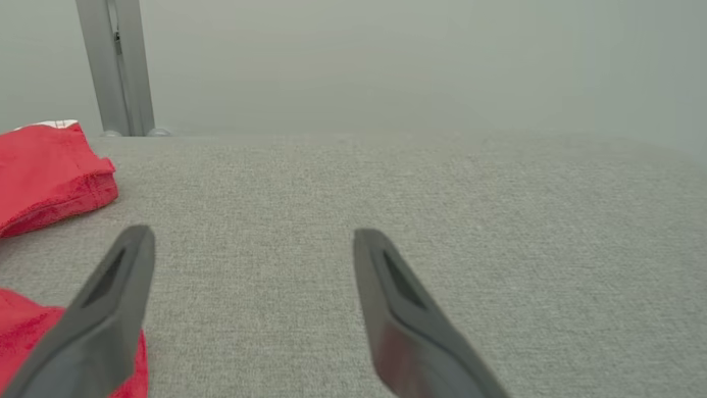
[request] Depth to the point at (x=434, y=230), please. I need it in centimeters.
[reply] 30.9 cm
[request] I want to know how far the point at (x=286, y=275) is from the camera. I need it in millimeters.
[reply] 258 mm
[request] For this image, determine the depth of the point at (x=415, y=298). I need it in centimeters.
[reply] 9.2 cm
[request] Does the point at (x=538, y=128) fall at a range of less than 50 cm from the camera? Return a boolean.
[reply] false
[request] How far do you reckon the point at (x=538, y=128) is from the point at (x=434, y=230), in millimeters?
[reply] 549 mm
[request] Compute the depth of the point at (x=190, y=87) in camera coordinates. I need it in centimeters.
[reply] 66.1 cm
